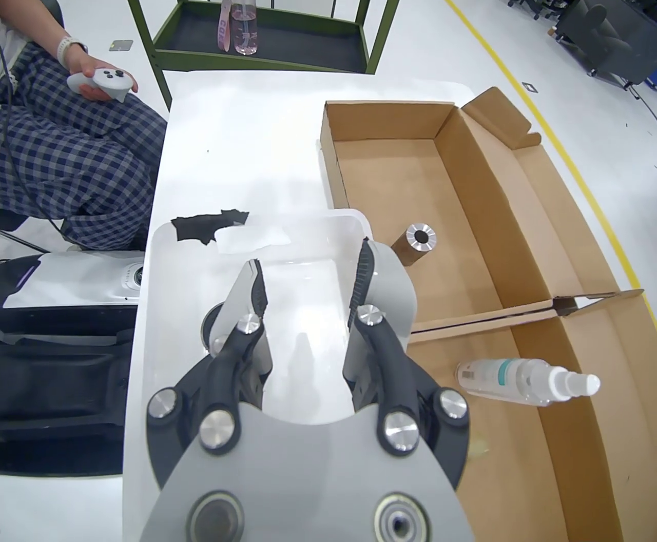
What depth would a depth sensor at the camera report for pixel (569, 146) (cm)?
Maybe 151.6 cm.

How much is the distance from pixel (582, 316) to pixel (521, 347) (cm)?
It's about 8.3 cm.

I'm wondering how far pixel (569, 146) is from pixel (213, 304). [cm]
Straight line: 239.0 cm.

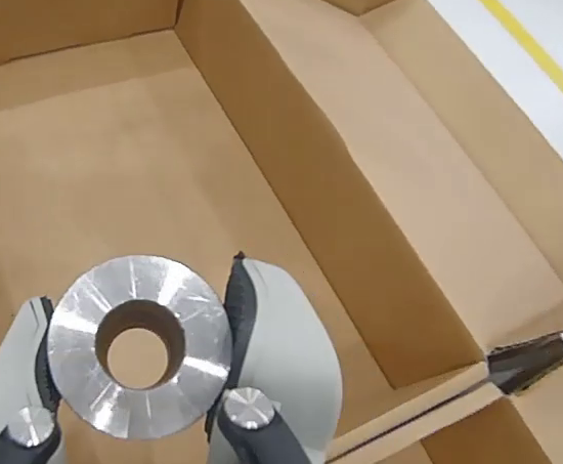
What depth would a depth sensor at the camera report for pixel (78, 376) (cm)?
Maybe 9.8 cm.

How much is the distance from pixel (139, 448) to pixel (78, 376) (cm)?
It's about 15.3 cm.

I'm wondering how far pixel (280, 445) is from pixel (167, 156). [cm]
Straight line: 27.0 cm.

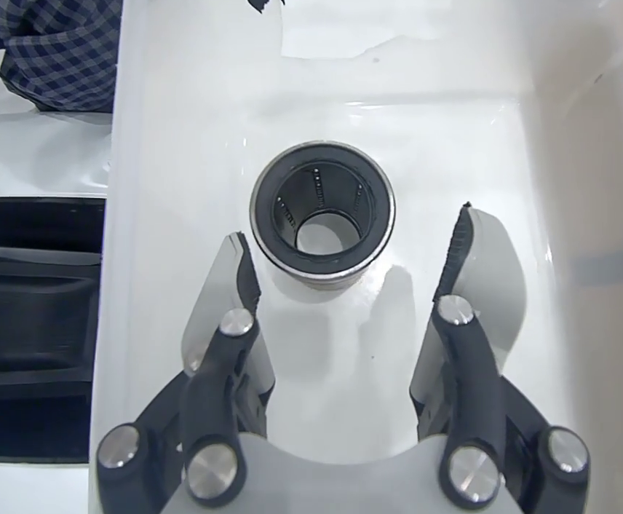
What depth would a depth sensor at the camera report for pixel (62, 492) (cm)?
Maybe 41.2 cm.

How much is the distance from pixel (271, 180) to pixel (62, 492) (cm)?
It's about 48.1 cm.

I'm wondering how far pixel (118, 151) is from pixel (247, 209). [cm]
Straight line: 8.9 cm.

